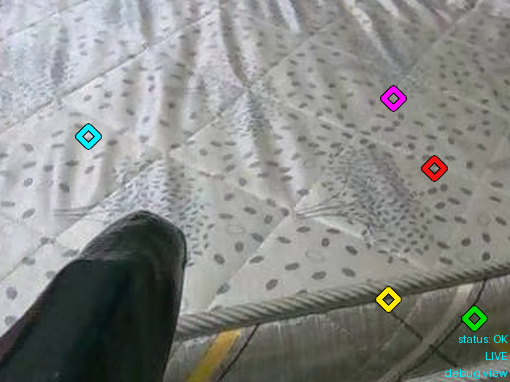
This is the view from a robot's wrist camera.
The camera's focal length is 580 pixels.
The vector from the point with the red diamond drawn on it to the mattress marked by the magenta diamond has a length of 8.9 cm.
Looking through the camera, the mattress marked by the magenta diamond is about 47.9 cm away.
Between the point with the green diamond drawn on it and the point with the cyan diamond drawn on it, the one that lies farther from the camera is the point with the cyan diamond drawn on it.
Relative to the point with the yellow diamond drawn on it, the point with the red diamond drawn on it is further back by 8.7 cm.
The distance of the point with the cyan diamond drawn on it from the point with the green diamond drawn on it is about 28.3 cm.
